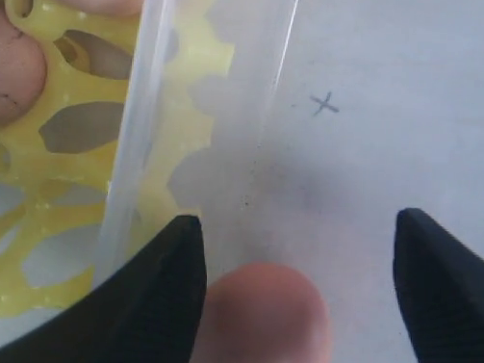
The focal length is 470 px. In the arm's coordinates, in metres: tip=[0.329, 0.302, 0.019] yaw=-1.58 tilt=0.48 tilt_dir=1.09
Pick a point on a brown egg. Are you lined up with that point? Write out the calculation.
Brown egg: at (16, 70)
Spot straight below the gripper: (342, 205)
Error right in the picture ≈ -0.091 m
Error up in the picture ≈ 0.040 m
Picture right, in the arm's axes = (cos(yaw), sin(yaw)) = (cos(-1.58), sin(-1.58)) = (-0.009, -1.000)
Picture up, in the arm's axes = (-sin(yaw), cos(yaw)) = (1.000, -0.009)
Move = error right × picture right + error up × picture up = -0.091 × (-0.009, -1.000) + 0.040 × (1.000, -0.009) = (0.041, 0.091) m
New position = tip + move = (0.329, 0.302) + (0.041, 0.091) = (0.370, 0.393) m
Length of the move = √(0.041² + 0.091²) = 0.100 m
Lined up (within 0.02 m)? 0.100 ≥ 0.02, so no
